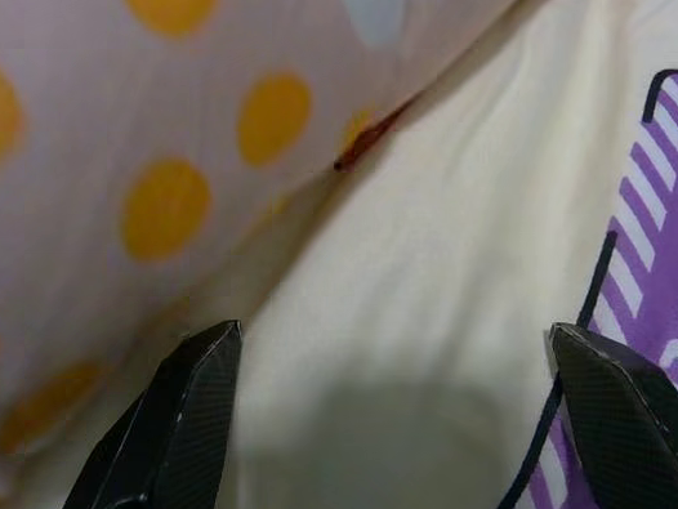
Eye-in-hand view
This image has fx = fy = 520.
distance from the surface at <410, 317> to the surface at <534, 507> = 5 cm
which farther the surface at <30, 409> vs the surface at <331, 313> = the surface at <331, 313>
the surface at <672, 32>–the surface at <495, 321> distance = 11 cm
